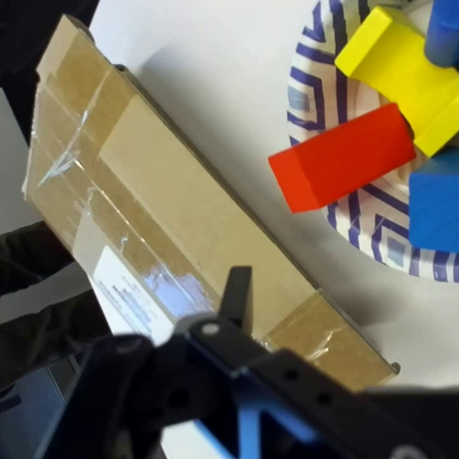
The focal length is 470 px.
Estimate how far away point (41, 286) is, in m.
1.432
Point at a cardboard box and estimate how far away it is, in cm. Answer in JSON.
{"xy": [141, 209], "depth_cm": 26.3}
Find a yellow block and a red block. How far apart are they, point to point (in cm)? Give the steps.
Yellow block: at (439, 99), depth ~ 19.7 cm
Red block: at (337, 161), depth ~ 19.9 cm
Offset in the image plane ~ 5.0 cm
Depth offset = 19.9 - 19.7 = 0.2 cm
Distance = sqrt(offset in the image plane**2 + depth offset**2) = sqrt(5.0**2 + 0.2**2) = 5.0 cm
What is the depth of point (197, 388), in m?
0.114
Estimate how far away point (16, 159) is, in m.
1.548
